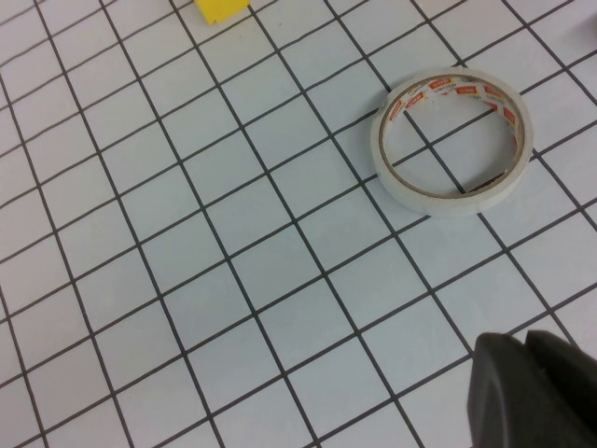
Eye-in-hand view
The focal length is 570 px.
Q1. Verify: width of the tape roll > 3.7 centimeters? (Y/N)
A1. Y

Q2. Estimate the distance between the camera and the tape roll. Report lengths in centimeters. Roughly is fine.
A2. 34

